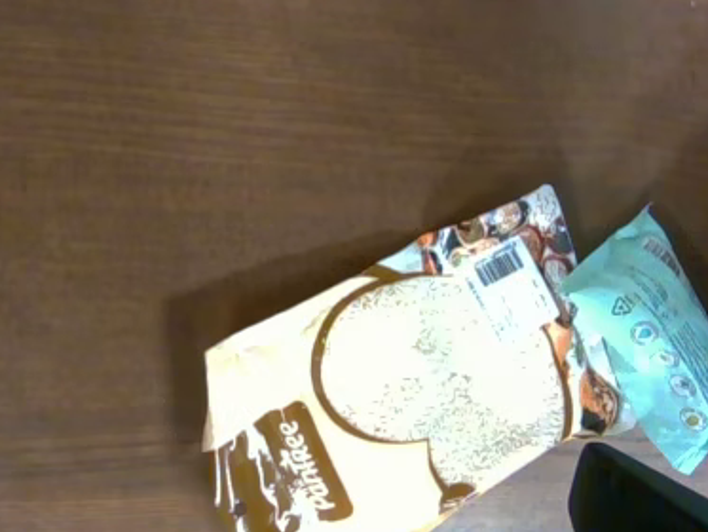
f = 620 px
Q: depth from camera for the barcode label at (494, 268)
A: 13.1 inches.
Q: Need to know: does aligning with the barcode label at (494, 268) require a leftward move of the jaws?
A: Nope.
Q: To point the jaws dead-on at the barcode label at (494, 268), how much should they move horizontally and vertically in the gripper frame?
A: Right 4.7 inches, then down 3.0 inches.
